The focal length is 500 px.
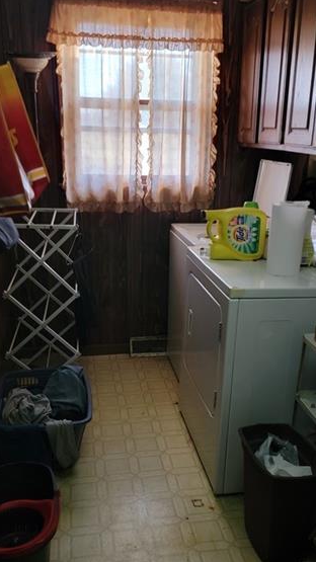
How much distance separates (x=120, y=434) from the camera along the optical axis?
2496 mm

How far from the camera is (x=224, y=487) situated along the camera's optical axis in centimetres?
204

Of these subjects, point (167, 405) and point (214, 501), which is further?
point (167, 405)

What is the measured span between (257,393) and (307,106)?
1188 mm

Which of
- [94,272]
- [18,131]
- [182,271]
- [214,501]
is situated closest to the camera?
[18,131]

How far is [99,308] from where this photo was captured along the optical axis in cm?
331

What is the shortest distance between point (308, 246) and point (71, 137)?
1.55m

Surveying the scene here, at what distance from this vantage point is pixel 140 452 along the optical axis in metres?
2.36

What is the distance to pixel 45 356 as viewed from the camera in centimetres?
329

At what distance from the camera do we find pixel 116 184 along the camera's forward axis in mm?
3029

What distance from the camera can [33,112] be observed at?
289 centimetres

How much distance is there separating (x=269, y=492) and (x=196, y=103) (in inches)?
87.6

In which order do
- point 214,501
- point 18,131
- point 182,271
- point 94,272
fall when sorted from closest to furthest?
point 18,131 < point 214,501 < point 182,271 < point 94,272

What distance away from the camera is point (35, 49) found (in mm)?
2868

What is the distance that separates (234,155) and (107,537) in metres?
2.31

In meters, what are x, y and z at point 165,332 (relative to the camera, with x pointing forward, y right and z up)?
(3.45, 0.05, -0.36)

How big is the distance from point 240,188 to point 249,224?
1138mm

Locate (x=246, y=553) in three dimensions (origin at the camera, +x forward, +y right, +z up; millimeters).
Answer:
(1774, 326, -1003)

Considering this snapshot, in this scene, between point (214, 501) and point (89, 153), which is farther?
point (89, 153)

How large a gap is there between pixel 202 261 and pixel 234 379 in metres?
0.57

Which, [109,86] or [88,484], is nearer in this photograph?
[88,484]

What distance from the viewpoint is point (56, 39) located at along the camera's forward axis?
277 cm

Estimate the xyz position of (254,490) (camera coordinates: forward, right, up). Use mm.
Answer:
(1716, 342, -743)
